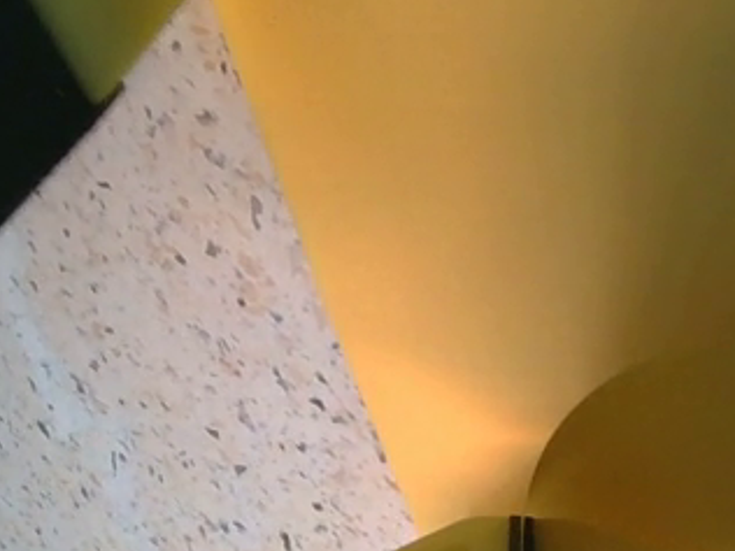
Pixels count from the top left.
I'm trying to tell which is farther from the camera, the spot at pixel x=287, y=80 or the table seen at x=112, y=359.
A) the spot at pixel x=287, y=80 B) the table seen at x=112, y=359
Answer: B
